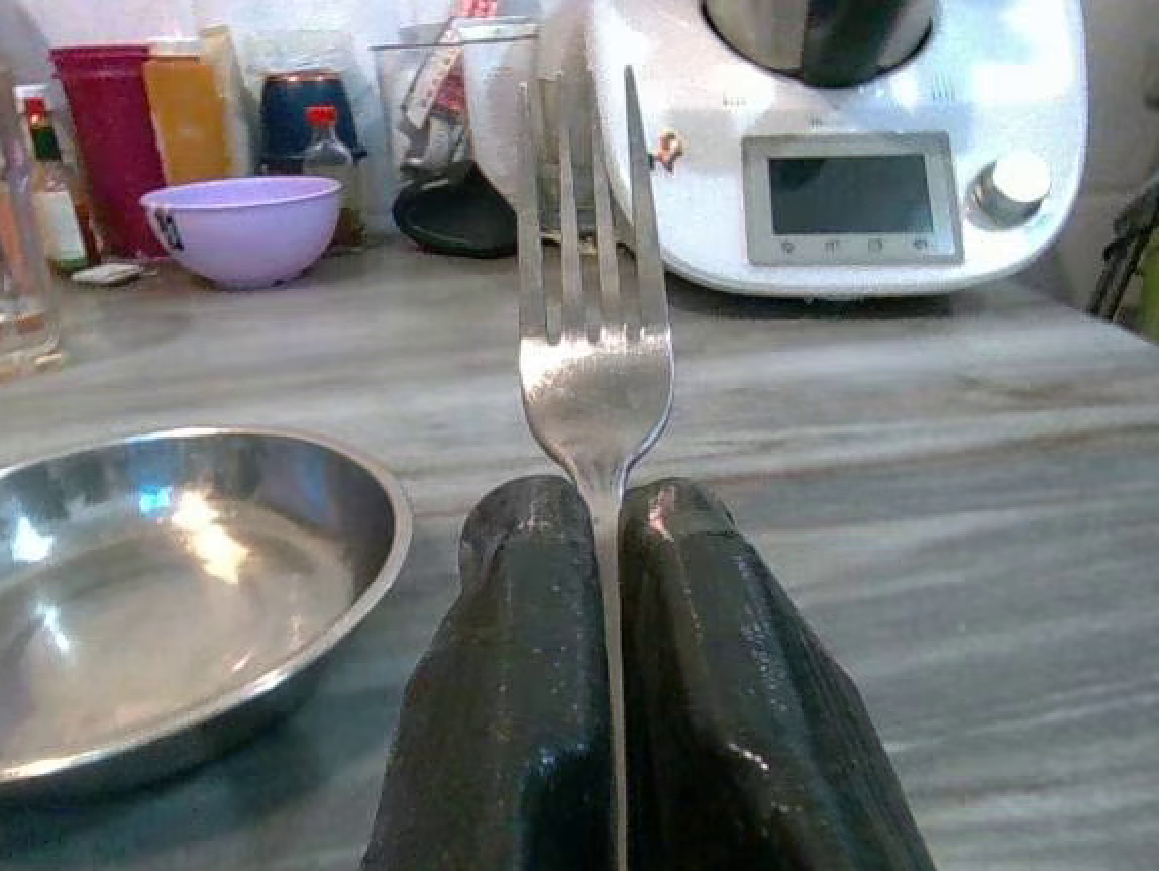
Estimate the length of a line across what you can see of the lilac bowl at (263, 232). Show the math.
Physical size: about 11.7 cm
Edges: (156, 232), (332, 232)
Size in the image = 332 - 156 = 176 px
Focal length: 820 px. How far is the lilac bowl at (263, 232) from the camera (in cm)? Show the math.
Distance = focal length * physical size / size in the image = 820 * 11.7 / 176 = 54.5 cm
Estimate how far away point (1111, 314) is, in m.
0.713
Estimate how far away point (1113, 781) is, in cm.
17.7
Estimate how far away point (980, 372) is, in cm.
39.3
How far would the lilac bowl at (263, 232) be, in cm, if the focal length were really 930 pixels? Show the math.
Distance = focal length * physical size / size in the image = 930 * 11.7 / 176 = 61.8 cm
